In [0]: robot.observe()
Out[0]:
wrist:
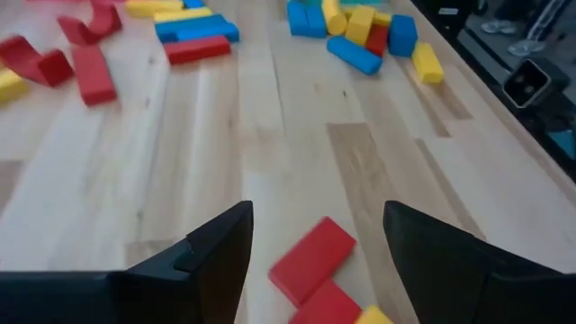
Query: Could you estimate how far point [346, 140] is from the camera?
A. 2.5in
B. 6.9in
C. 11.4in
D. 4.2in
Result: C. 11.4in
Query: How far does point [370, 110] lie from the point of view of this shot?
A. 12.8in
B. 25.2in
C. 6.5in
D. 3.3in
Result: A. 12.8in
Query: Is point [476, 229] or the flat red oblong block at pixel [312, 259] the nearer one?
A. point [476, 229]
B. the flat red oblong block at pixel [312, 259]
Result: B. the flat red oblong block at pixel [312, 259]
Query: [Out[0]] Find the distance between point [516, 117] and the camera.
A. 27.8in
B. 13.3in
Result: B. 13.3in
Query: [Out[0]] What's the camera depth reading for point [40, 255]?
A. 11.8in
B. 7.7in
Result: B. 7.7in
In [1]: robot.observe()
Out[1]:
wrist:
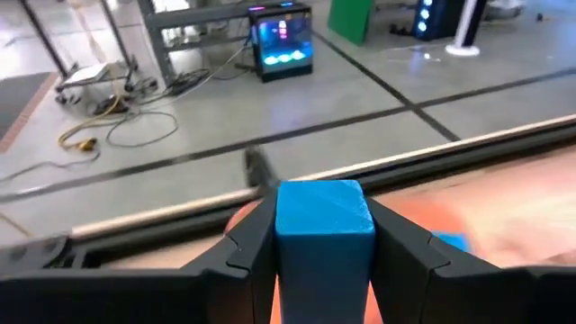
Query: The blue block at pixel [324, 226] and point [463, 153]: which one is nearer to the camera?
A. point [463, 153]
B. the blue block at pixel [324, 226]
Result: B. the blue block at pixel [324, 226]
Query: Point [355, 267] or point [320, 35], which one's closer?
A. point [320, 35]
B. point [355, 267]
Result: B. point [355, 267]
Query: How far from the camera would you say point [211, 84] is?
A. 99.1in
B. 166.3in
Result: A. 99.1in
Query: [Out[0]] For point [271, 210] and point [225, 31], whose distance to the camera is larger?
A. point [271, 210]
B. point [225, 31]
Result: B. point [225, 31]
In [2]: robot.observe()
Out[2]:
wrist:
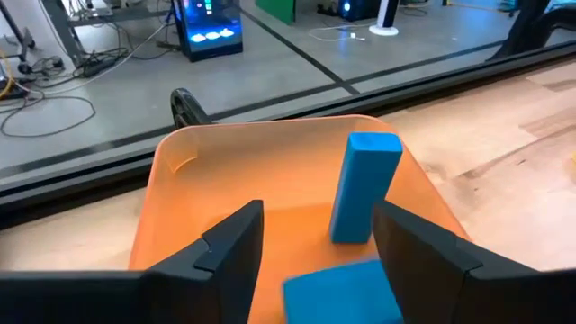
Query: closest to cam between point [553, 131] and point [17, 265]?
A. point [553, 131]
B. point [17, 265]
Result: B. point [17, 265]
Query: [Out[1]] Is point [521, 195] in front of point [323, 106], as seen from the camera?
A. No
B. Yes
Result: B. Yes
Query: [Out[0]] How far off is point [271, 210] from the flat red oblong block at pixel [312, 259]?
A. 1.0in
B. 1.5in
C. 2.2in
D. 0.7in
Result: C. 2.2in
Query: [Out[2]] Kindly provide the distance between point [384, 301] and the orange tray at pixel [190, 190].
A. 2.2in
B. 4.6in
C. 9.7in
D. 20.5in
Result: B. 4.6in
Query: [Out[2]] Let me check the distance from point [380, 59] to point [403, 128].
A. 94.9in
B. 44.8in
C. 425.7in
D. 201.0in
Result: A. 94.9in
